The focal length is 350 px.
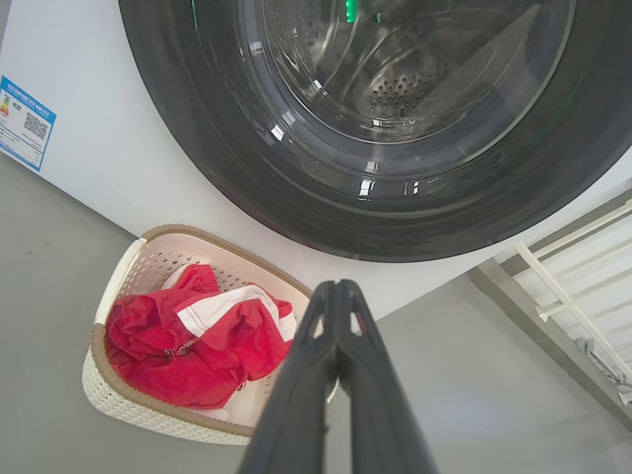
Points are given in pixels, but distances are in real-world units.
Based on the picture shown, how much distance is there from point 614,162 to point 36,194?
2.153ft

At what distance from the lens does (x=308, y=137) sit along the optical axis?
438 millimetres

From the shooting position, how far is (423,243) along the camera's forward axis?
42.9 cm

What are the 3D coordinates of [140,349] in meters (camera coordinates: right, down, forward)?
(-0.202, 0.129, 0.402)

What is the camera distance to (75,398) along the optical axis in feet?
1.225

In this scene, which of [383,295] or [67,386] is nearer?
[67,386]

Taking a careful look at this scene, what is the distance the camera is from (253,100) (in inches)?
16.17

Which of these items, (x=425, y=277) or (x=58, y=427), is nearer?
(x=58, y=427)

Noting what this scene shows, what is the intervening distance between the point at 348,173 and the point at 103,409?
0.391 m

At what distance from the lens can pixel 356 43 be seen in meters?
0.394

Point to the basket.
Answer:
(113, 399)

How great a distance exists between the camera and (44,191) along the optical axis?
45.8 cm

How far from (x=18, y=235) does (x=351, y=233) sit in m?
0.394

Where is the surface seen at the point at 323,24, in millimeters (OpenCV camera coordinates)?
(9, -228, 382)

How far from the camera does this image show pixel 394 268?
49.3cm

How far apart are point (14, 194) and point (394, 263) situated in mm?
476

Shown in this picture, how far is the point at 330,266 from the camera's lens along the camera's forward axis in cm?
51.6
